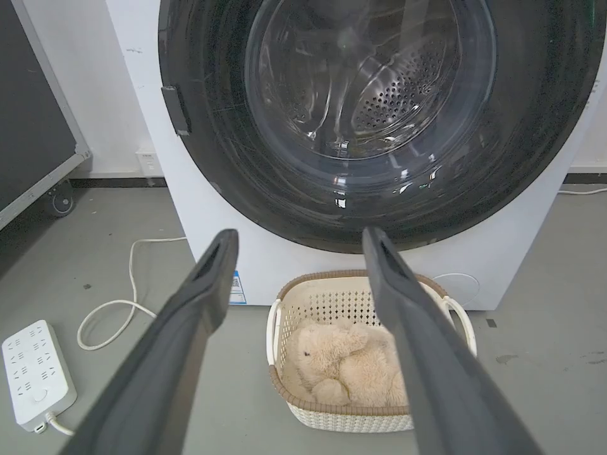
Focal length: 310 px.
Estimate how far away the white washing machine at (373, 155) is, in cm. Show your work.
Actual span ≈ 59.5 cm
Edges: (158, 155), (573, 155)
Apparent span = 573 − 158 = 415 px
Depth = focal length × actual span / apparent span = 310 × 59.5 / 415 = 44.4 cm
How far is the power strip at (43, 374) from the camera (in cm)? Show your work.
Actual span ≈ 10.9 cm
Edges: (9, 387), (66, 366)
Apparent span = √((66 − 9)² + (387 − 366)²) = 61 px
Depth = focal length × actual span / apparent span = 310 × 10.9 / 61 = 55.4 cm
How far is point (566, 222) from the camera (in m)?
0.88
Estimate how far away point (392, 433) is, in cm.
49.6
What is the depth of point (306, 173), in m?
0.48
